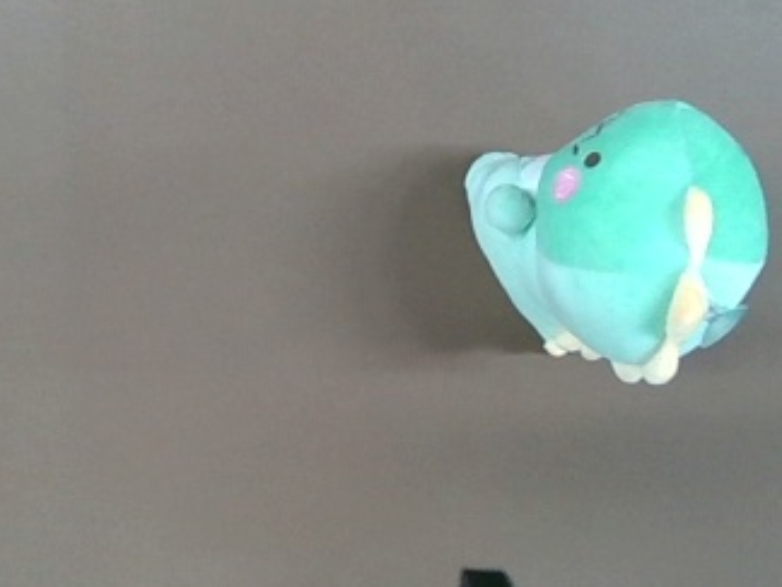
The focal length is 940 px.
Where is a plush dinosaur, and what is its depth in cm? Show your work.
Location: (626, 237)
Edges: (592, 129), (672, 378)
Span in the image = √((672 − 592)² + (378 − 129)²) = 262 px
Physical span ≈ 12.2 cm
Depth = focal length × physical span / span in the image = 940 × 12.2 / 262 = 43.8 cm
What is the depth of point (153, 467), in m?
0.620
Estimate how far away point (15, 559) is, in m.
0.632
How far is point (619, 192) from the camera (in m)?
0.423
